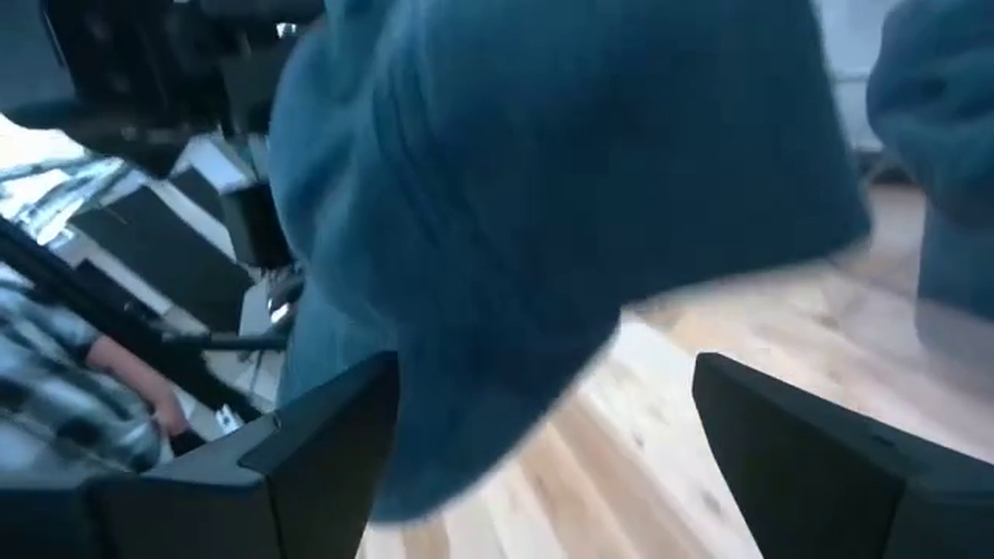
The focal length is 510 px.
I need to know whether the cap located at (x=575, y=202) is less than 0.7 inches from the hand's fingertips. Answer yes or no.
No
